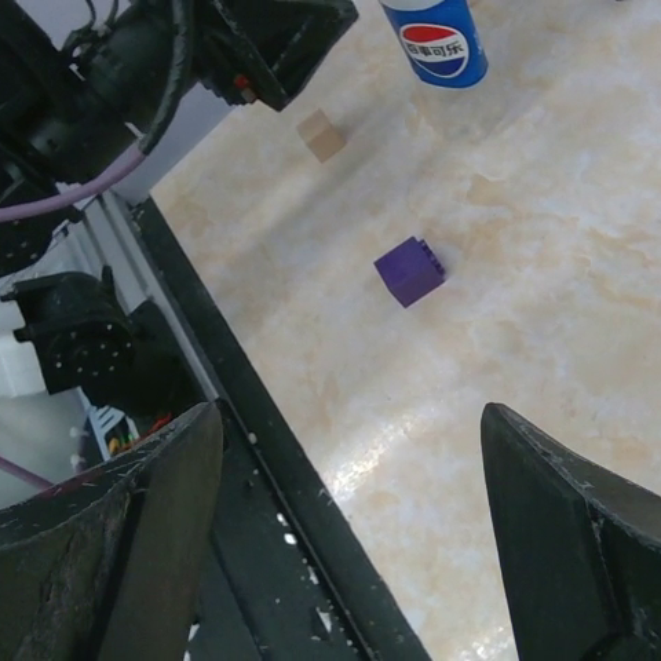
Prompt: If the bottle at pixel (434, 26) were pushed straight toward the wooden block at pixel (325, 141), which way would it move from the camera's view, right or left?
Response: left

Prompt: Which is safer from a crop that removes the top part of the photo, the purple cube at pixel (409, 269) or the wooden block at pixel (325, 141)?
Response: the purple cube

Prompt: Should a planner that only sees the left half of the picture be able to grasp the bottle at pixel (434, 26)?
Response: no

